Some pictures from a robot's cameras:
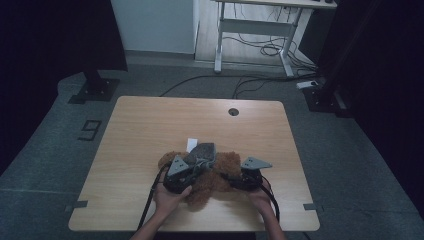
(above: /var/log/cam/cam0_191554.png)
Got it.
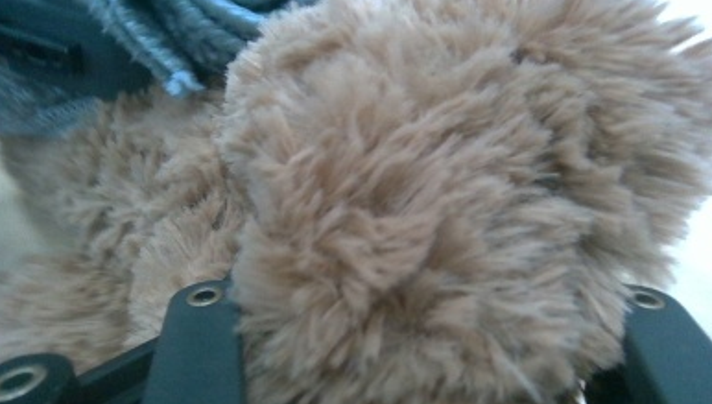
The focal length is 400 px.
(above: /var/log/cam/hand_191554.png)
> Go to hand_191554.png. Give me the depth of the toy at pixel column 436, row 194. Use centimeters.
Looks like 6.5 cm.
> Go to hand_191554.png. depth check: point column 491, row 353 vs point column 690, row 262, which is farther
Point column 690, row 262 sits farther back.
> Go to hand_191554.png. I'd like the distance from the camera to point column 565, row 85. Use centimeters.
6.5 cm.
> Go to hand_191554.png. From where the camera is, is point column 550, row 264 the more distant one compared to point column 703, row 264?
No
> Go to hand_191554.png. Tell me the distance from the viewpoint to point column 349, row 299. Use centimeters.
About 6.3 cm from the camera.
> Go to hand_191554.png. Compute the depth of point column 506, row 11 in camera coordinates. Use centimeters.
6.9 cm, roughly.
